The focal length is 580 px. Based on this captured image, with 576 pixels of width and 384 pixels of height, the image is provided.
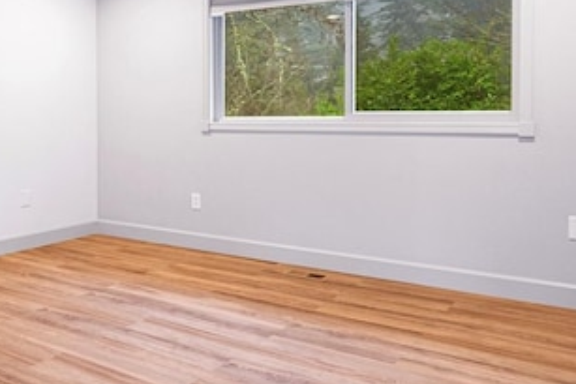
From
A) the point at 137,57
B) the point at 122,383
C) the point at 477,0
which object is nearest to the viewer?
the point at 122,383

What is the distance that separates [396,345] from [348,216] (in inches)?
51.0

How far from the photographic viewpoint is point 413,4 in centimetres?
380

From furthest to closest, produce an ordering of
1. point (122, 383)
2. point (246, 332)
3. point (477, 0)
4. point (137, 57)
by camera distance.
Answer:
point (137, 57) > point (477, 0) > point (246, 332) > point (122, 383)

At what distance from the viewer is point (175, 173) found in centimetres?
467

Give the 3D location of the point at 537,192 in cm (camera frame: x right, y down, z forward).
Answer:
(135, -2, 349)

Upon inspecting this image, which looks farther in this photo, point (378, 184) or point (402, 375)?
point (378, 184)

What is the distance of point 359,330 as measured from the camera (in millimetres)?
3034

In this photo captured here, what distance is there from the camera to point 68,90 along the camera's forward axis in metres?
4.72

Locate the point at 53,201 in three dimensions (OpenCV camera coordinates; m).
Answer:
(-1.96, 0.08, 4.68)

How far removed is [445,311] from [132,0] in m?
3.38

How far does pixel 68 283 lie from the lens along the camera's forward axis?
11.8 feet

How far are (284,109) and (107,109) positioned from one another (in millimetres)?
1666

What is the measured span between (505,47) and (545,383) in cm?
192

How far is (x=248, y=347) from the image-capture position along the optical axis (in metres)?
2.75

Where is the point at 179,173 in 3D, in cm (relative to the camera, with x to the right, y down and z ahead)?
(-89, -15, 465)

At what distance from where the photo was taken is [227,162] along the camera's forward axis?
4442mm

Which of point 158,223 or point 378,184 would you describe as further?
point 158,223

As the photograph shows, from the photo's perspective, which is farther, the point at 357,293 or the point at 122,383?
the point at 357,293

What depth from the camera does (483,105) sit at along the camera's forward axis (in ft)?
12.1

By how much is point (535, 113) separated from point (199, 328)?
2.18 meters

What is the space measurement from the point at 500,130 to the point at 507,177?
0.88 ft

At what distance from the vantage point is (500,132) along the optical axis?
3545mm
